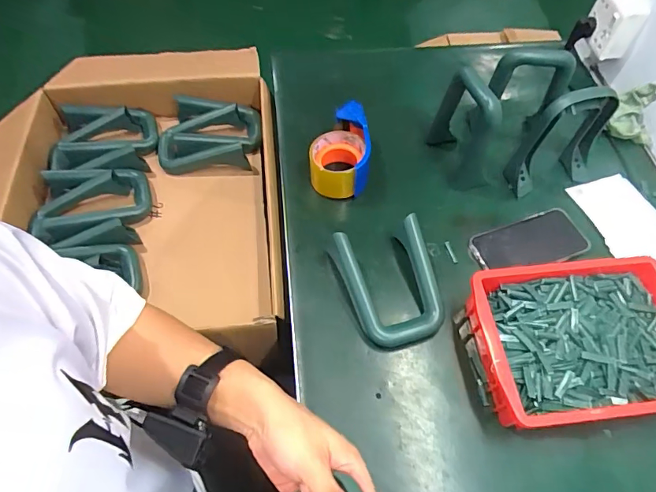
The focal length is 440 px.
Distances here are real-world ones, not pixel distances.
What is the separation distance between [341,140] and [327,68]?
0.200 metres

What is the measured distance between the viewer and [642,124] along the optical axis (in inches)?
29.42

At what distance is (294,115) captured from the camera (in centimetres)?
76.7

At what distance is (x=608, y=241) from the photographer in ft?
2.163

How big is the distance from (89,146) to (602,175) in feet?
2.859

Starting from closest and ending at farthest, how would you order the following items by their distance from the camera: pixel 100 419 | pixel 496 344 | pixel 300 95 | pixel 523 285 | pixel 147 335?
pixel 100 419 → pixel 147 335 → pixel 496 344 → pixel 523 285 → pixel 300 95

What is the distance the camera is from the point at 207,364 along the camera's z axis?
0.431 m

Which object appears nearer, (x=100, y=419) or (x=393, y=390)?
(x=100, y=419)

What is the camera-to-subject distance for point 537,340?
0.525 metres

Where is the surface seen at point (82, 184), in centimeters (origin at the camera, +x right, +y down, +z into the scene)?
(-42.1, -10.6, 76.0)

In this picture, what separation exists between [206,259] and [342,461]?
47.2cm

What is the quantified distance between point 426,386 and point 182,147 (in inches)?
22.84

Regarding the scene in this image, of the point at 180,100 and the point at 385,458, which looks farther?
the point at 180,100

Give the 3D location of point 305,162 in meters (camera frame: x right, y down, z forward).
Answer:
(-0.036, -0.134, 0.717)

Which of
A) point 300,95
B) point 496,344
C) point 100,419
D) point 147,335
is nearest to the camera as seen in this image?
point 100,419

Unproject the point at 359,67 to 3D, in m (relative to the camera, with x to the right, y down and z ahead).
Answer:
(0.060, -0.335, 0.832)

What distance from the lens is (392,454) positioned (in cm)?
50.0

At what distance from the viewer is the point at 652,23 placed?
74.5 centimetres

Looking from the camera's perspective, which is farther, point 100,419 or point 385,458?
point 385,458

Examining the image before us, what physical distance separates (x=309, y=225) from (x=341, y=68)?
327 millimetres

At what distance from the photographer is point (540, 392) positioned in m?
0.496

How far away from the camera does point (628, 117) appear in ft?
2.465

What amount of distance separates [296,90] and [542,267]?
0.511m
